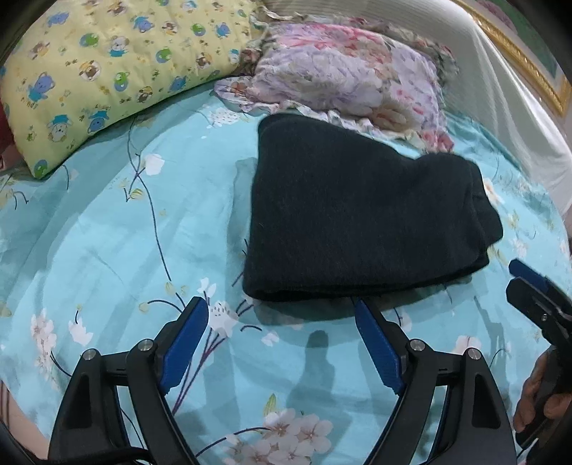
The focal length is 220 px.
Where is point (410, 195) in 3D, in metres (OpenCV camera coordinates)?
(0.103, -0.036, 0.153)

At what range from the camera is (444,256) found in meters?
0.131

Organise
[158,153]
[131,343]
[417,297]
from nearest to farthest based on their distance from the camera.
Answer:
1. [131,343]
2. [417,297]
3. [158,153]

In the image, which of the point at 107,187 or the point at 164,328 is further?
the point at 107,187

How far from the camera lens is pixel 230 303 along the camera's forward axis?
14.0 centimetres

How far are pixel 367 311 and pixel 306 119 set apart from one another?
154 mm

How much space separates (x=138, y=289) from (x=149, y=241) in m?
0.043

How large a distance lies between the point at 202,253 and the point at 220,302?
0.042m

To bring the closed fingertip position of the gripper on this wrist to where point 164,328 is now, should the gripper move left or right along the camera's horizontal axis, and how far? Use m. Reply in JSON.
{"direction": "left", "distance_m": 0.051}

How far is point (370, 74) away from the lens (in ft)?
0.900

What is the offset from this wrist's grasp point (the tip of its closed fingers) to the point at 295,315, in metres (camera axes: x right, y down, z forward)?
(0.010, 0.017, 0.013)

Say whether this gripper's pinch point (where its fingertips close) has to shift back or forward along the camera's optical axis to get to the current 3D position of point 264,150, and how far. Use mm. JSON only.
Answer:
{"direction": "forward", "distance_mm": 27}

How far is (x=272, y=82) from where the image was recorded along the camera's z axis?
11.88 inches

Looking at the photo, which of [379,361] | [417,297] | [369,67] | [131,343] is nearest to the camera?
[379,361]

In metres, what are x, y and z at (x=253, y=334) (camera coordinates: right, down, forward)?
(-0.018, 0.060, 0.131)

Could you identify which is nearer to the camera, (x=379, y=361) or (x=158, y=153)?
(x=379, y=361)

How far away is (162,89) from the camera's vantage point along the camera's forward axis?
0.749 feet

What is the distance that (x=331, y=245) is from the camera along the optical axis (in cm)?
12.0

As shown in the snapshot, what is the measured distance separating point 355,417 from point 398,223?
0.136m

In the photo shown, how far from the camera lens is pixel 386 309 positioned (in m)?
0.154

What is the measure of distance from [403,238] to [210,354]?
0.481 ft

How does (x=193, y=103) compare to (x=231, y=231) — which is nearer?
(x=231, y=231)

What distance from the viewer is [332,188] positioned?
0.140m

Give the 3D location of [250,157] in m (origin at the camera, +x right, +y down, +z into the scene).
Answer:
(-0.035, -0.093, 0.234)

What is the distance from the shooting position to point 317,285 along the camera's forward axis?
111 mm

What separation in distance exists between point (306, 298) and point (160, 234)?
0.418 feet

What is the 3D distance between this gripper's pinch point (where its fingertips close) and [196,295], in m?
0.059
